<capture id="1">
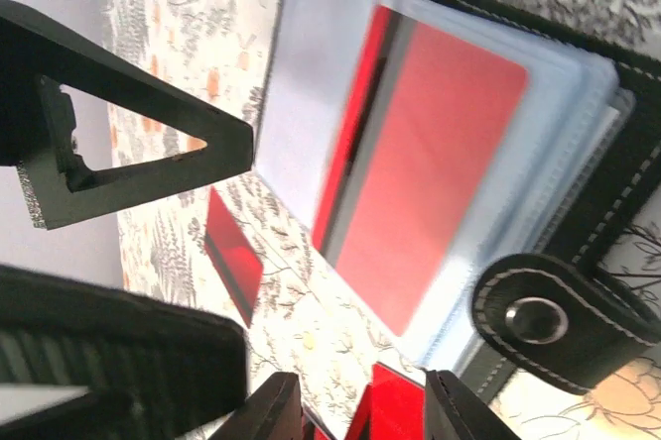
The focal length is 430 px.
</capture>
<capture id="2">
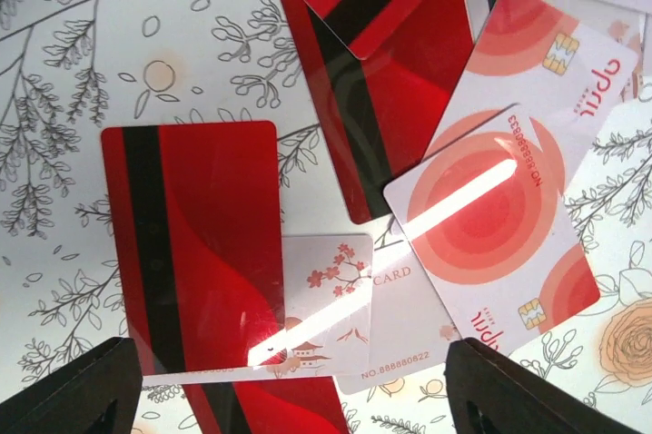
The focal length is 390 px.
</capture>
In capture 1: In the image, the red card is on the right.
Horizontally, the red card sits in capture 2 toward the left.
